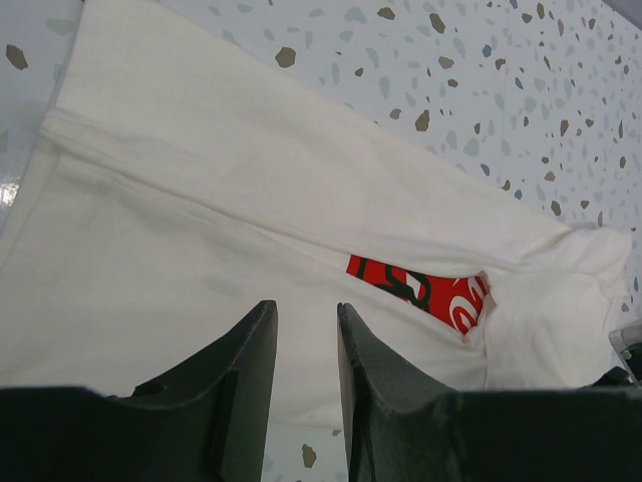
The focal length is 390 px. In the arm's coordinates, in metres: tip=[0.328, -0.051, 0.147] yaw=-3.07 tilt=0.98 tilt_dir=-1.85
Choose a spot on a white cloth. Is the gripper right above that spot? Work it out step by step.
White cloth: at (197, 188)
Spot straight below the gripper: (222, 289)
Error right in the picture ≈ -0.018 m
Error up in the picture ≈ 0.069 m
Picture right, in the arm's axes = (cos(yaw), sin(yaw)) = (cos(-3.07), sin(-3.07)) = (-0.997, -0.072)
Picture up, in the arm's axes = (-sin(yaw), cos(yaw)) = (0.072, -0.997)
Move = error right × picture right + error up × picture up = -0.018 × (-0.997, -0.072) + 0.069 × (0.072, -0.997) = (0.023, -0.067) m
Target = tip + move = (0.328, -0.051) + (0.023, -0.067) = (0.351, -0.118) m
Length of the move = √(0.023² + (-0.067)²) = 0.071 m
Lined up (within 0.02 m)? 0.071 ≥ 0.02, so no
